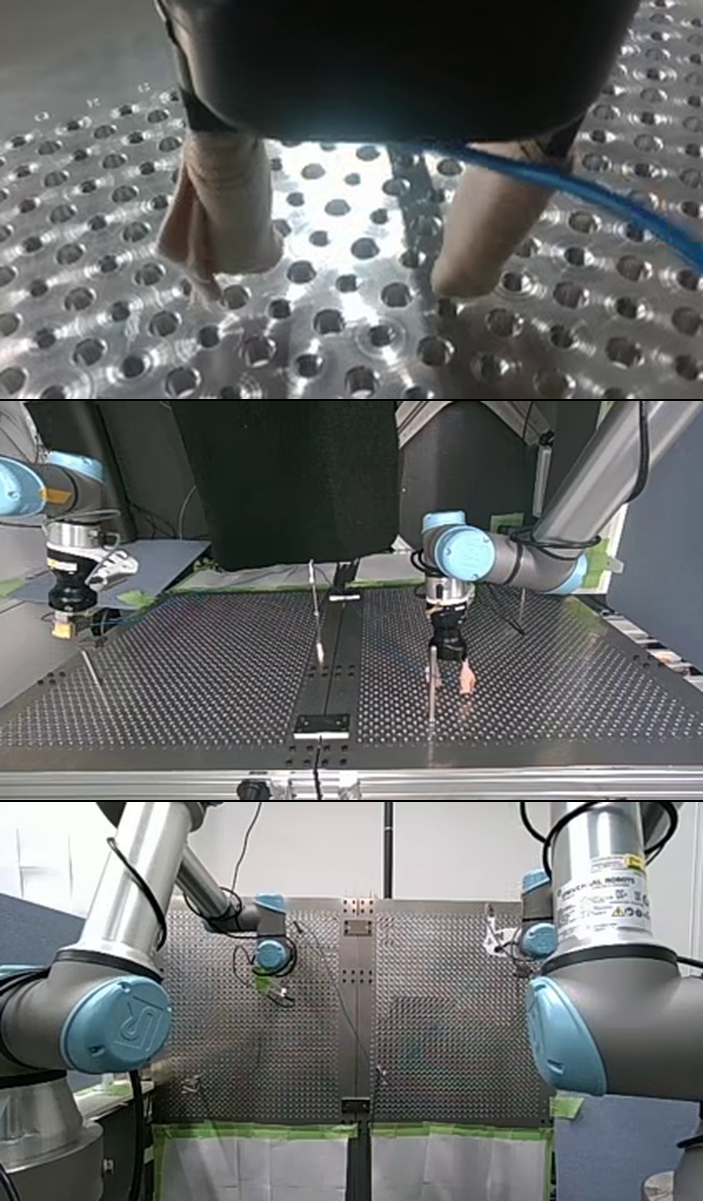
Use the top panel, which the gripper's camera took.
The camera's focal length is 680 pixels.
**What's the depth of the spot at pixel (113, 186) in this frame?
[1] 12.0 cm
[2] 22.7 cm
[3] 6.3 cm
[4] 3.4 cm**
2

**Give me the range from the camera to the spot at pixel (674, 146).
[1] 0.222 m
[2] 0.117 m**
1

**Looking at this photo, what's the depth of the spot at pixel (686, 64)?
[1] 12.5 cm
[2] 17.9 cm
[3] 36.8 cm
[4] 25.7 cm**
4

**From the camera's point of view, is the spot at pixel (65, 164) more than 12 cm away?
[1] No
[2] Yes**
2

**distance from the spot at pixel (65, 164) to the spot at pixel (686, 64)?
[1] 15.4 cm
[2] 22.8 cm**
2

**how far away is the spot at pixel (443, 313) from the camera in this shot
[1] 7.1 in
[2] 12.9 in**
1

